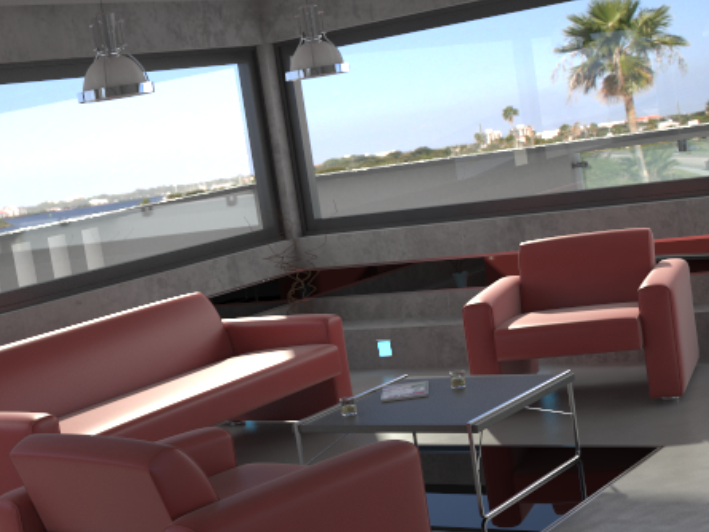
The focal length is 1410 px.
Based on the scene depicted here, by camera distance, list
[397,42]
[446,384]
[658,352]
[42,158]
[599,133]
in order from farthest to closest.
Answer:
1. [397,42]
2. [599,133]
3. [42,158]
4. [658,352]
5. [446,384]

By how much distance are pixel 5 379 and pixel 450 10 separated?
4.37 m

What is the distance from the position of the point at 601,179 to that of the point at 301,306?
258cm

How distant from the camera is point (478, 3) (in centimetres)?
985

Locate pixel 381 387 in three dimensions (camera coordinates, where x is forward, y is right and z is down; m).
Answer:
(7.21, 0.14, 0.62)

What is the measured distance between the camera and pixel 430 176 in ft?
34.0

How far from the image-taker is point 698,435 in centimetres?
704

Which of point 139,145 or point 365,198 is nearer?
point 139,145

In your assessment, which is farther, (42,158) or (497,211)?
(497,211)

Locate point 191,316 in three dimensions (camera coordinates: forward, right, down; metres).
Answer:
(8.58, -0.99, 0.31)

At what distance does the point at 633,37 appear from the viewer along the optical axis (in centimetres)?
938

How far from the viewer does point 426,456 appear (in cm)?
742

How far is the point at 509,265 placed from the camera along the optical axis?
993 cm

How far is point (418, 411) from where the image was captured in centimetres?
652

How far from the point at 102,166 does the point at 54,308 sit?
116 centimetres

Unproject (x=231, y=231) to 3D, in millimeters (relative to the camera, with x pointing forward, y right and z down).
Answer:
(10504, -915, -254)

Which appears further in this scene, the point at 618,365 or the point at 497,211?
the point at 497,211

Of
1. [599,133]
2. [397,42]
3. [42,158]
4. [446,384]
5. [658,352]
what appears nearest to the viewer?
[446,384]

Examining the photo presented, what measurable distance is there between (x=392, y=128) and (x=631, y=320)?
10.7ft

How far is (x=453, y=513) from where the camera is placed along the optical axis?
6.29 metres

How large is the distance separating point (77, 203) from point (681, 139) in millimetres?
3945

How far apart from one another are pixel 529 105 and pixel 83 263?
3235mm

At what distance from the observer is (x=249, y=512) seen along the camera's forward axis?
4.32 m
